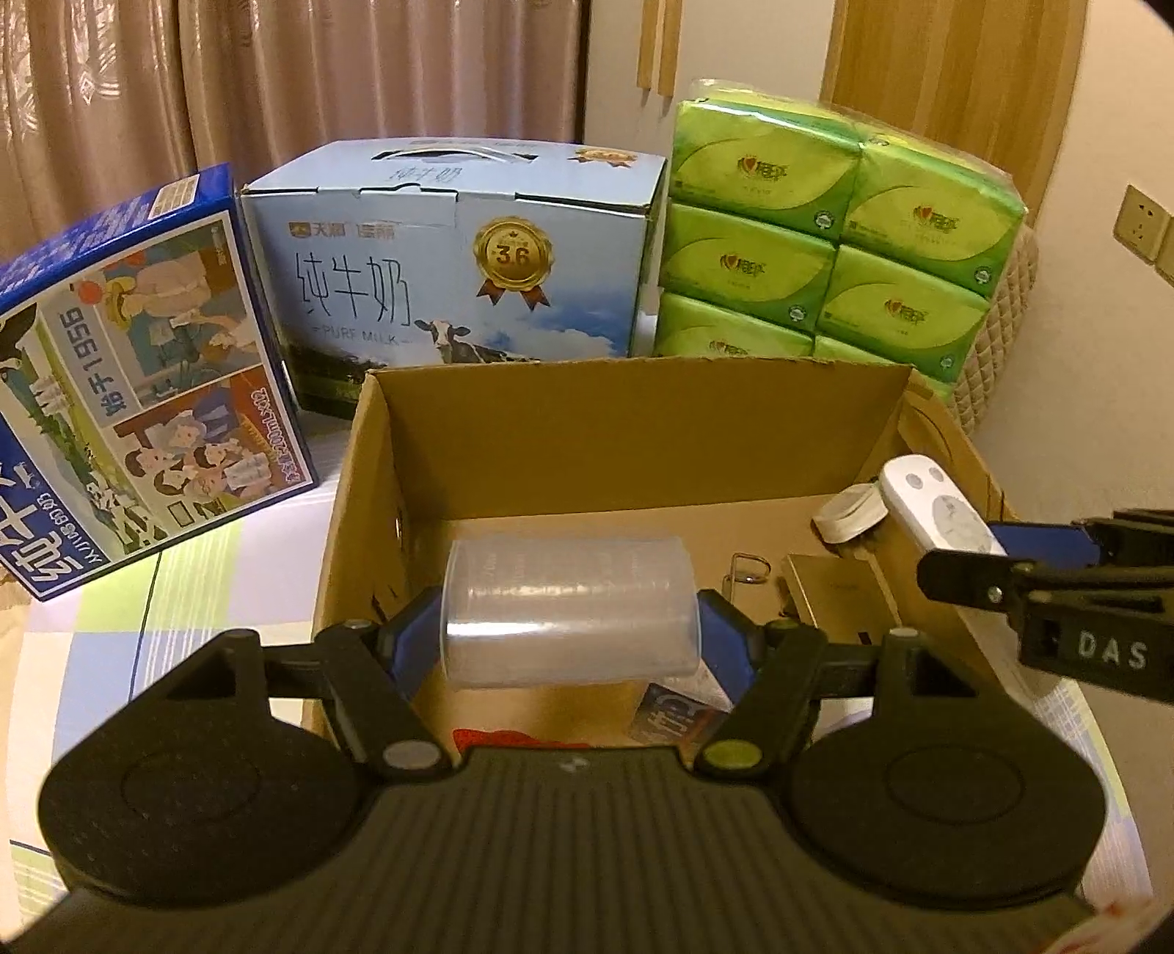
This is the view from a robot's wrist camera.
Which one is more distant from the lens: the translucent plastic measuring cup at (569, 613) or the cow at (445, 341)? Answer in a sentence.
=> Between the translucent plastic measuring cup at (569, 613) and the cow at (445, 341), the more distant from the lens is the cow.
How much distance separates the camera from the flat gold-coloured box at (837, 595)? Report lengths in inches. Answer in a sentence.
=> In camera coordinates, the flat gold-coloured box at (837, 595) has a depth of 11.8in.
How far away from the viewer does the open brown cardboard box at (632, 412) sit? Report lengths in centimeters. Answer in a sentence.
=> From the viewpoint of this photo, the open brown cardboard box at (632, 412) is 30.0cm away.
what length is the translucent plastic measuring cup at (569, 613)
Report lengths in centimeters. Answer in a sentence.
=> The object referred to as the translucent plastic measuring cup at (569, 613) is roughly 6.7cm long.
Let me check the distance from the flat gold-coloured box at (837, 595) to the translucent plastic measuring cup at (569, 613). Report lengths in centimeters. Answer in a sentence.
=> A straight line from the flat gold-coloured box at (837, 595) to the translucent plastic measuring cup at (569, 613) would be 23.5cm long.
